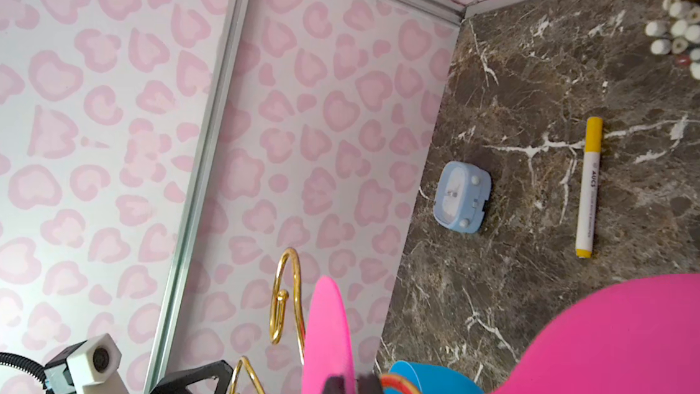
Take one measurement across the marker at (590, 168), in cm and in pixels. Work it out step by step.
Real span ≈ 13.9 cm
Opposite edges: (583, 257), (595, 117)
Apparent span = √((595 - 583)² + (257 - 117)²) = 141 px
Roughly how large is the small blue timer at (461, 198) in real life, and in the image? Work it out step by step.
Real span ≈ 8.7 cm
Opposite edges: (452, 229), (471, 165)
Apparent span = √((471 - 452)² + (229 - 165)²) = 67 px
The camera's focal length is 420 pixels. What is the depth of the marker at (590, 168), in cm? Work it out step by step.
Depth = focal length · real span / apparent span = 420 · 13.9 / 141 = 41.4 cm
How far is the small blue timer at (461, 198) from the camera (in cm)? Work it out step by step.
Depth = focal length · real span / apparent span = 420 · 8.7 / 67 = 54.5 cm
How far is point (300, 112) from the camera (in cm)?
77.1
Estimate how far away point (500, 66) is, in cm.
63.1
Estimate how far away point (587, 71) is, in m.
0.481
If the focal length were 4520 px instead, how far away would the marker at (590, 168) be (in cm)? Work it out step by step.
Depth = focal length · real span / apparent span = 4520 · 13.9 / 141 = 445.6 cm
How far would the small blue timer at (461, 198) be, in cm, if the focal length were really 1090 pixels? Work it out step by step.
Depth = focal length · real span / apparent span = 1090 · 8.7 / 67 = 141.5 cm
